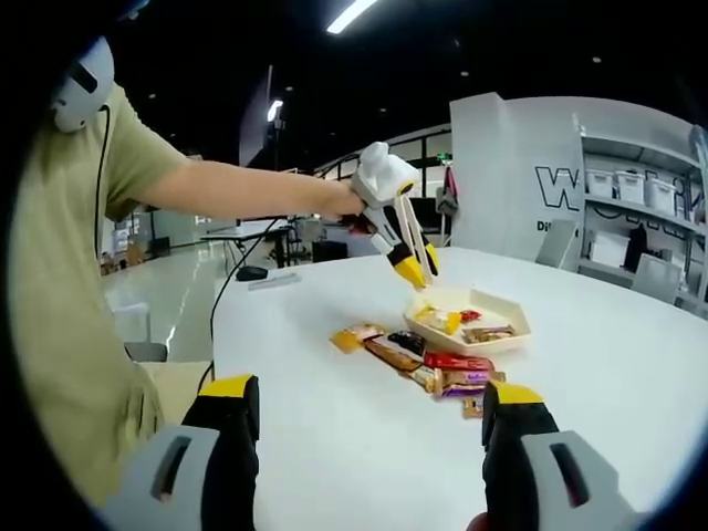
Check whether the camera can see a yellow packet.
Answer: yes
How far does the camera sit from point [407, 410]? [m]
Answer: The distance from the camera to point [407, 410] is 0.195 m.
What's the distance to point [457, 303] from the camera position? [m]
Answer: The range from the camera to point [457, 303] is 0.432 m.
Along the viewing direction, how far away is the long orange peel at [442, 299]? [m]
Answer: I don't see the long orange peel anywhere in the frame.
